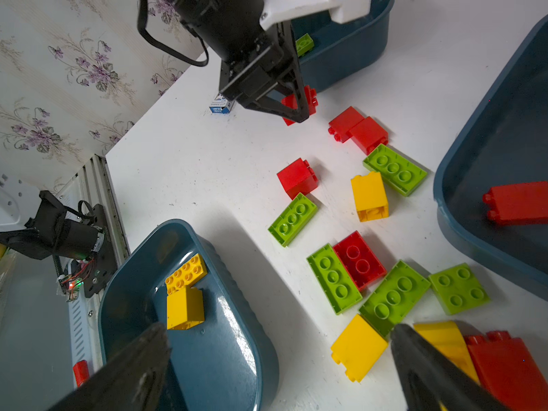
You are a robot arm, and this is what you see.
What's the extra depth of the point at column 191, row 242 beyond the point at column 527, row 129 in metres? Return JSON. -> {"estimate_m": 0.12}
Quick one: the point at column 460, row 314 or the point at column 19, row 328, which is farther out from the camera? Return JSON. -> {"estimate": "point at column 19, row 328"}
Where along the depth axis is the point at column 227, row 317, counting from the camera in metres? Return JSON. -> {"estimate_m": 0.29}
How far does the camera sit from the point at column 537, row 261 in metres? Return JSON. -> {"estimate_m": 0.19}
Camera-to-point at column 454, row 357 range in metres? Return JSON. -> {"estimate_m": 0.18}
